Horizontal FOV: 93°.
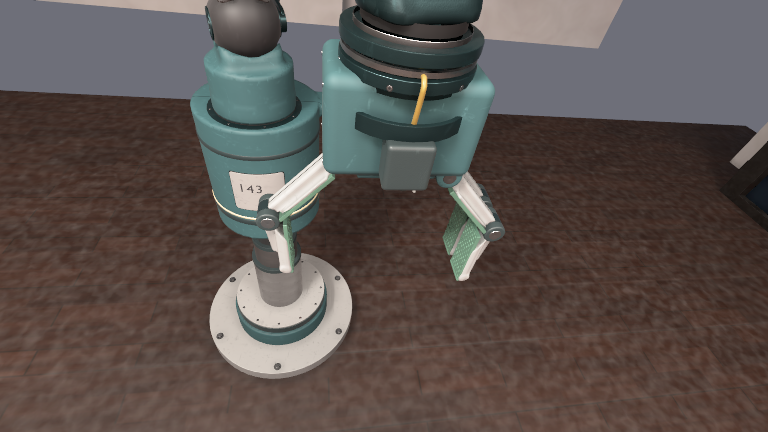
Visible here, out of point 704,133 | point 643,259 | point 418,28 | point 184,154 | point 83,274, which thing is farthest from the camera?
point 704,133

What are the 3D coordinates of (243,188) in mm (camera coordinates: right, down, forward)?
(-335, -66, 872)

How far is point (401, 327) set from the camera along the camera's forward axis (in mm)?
1538

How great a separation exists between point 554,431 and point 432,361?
48.6 centimetres

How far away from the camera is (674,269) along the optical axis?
1.982 meters

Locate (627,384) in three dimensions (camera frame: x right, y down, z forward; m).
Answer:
(0.986, 0.682, 1.480)

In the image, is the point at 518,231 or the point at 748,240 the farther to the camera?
the point at 748,240

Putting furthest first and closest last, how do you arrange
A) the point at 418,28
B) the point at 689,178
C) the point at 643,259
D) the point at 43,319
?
the point at 689,178, the point at 643,259, the point at 43,319, the point at 418,28

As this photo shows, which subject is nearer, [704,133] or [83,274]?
[83,274]

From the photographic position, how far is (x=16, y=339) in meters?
1.319

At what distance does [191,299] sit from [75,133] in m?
1.503

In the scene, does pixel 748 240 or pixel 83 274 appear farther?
pixel 748 240

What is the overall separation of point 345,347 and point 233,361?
0.411 meters

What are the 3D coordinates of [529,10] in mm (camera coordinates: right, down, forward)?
(1676, -2367, 4211)

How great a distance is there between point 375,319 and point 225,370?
0.597 m

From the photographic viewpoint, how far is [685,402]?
145.5 cm

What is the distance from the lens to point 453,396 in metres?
1.363

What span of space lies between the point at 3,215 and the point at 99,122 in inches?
32.78

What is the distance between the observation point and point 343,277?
168.3cm

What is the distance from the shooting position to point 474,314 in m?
1.627

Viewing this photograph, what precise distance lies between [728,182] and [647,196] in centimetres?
65.1

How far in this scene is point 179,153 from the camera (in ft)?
7.126

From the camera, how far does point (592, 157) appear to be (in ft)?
8.914
